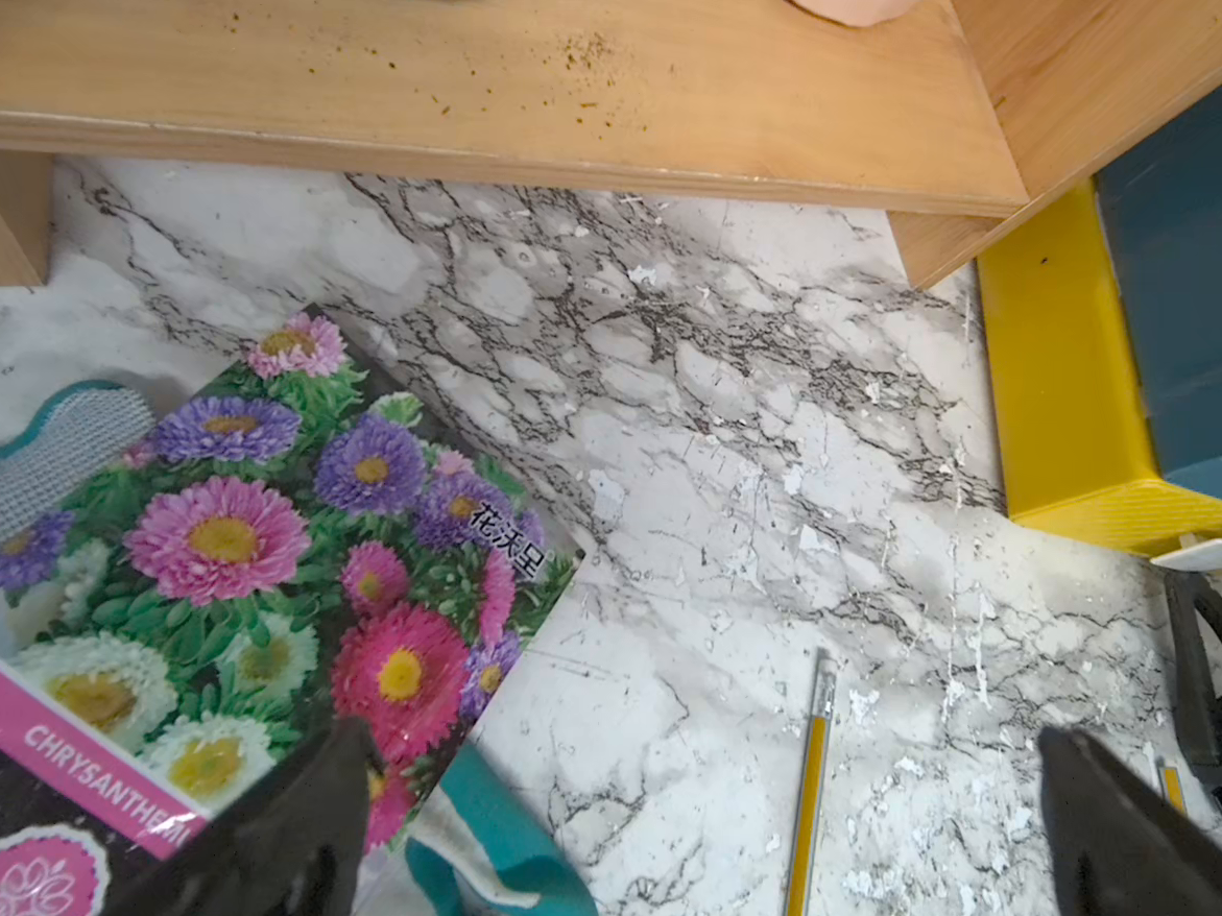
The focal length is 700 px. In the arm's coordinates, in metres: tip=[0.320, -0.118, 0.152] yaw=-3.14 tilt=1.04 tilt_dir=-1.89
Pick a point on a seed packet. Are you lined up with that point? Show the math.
Seed packet: at (253, 571)
Where the gripper would land if lowered vertically: (484, 763)
Error right in the picture ~ -0.066 m
Error up in the picture ~ 0.040 m
Picture right, in the arm's axes = (cos(yaw), sin(yaw)) = (cos(-3.14), sin(-3.14)) = (-1.000, -0.002)
Picture up, in the arm's axes = (-sin(yaw), cos(yaw)) = (0.002, -1.000)
Move = error right * picture right + error up * picture up = -0.066 * (-1.000, -0.002) + 0.040 * (0.002, -1.000) = (0.066, -0.040) m
Target = tip + move = (0.320, -0.118) + (0.066, -0.040) = (0.386, -0.158) m
Length of the move = sqrt(0.066**2 + (-0.040)**2) = 0.077 m
Lined up (within 0.02 m)? 0.077 >= 0.02, so no
